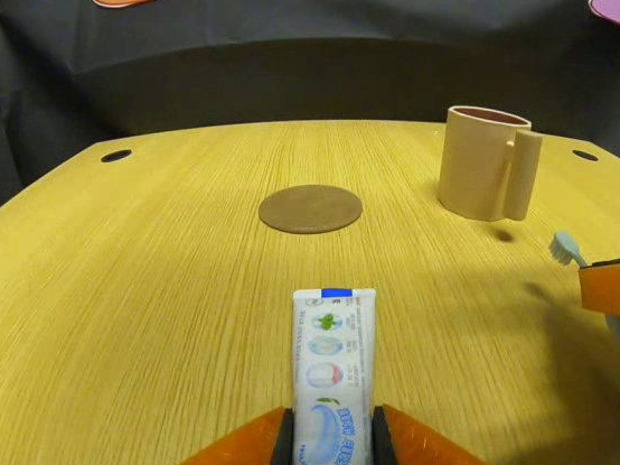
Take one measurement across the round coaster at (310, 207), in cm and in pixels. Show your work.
Actual size ~ 9.1 cm
Edge pixels: (259, 209), (363, 209)
Apparent size = 363 - 259 = 104 px
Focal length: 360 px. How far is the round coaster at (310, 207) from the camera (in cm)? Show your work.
Depth = focal length * actual size / apparent size = 360 * 9.1 / 104 = 31.5 cm
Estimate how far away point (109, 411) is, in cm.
14.4
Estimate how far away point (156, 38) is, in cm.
43.9
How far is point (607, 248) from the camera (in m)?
0.268
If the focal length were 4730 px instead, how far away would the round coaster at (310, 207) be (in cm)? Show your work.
Depth = focal length * actual size / apparent size = 4730 * 9.1 / 104 = 413.9 cm
